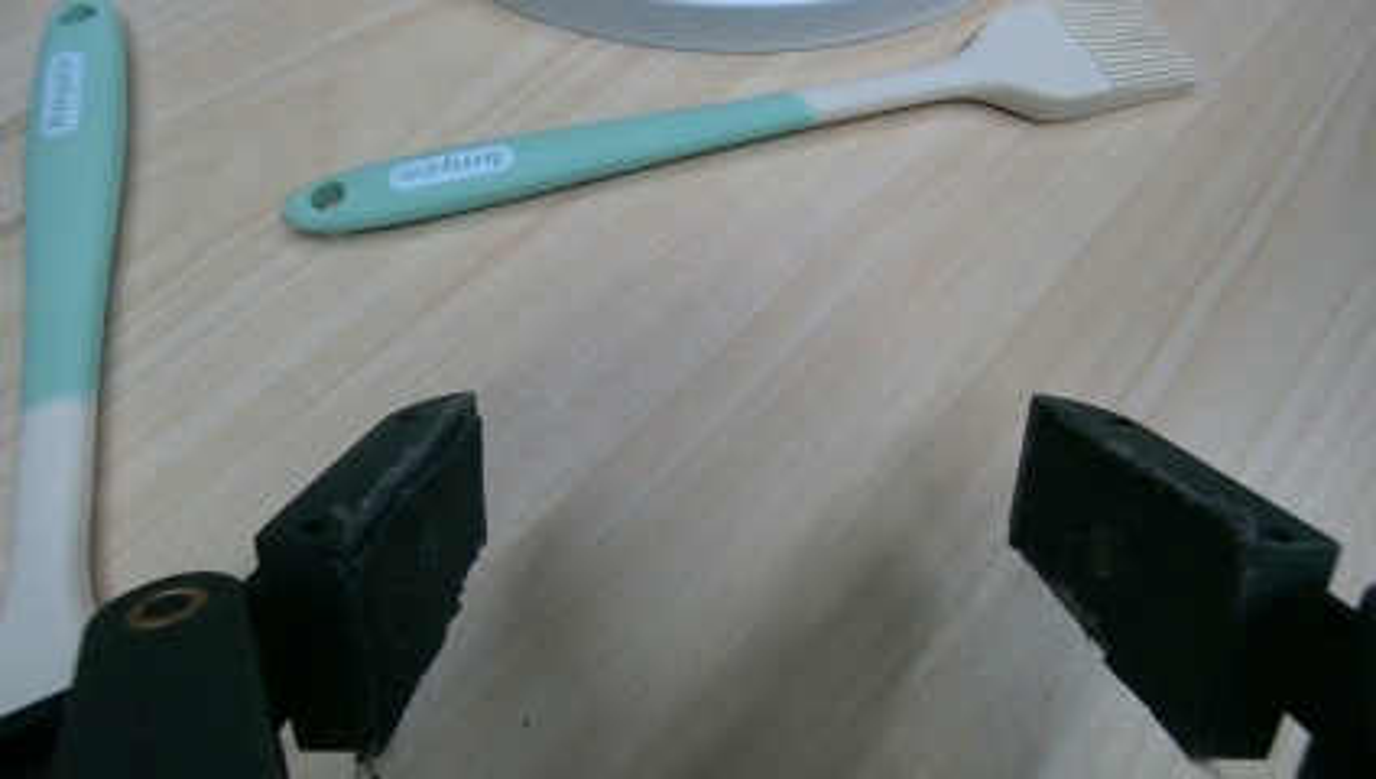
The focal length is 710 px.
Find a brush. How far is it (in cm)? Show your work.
Position in the image: (715, 124)
Endpoints: (346, 172), (1173, 41)
Size in pixels = sqrt((1173 - 346)^2 + (172 - 41)^2) = 837 px
Physical size: about 19.0 cm
Distance from the camera = focal length * physical size / size in pixels = 710 * 19.0 / 837 = 16.1 cm
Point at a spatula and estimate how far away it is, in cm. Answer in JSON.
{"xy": [60, 245], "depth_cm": 12.9}
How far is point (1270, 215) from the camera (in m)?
0.151
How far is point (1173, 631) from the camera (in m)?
0.066
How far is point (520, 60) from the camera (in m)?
0.162
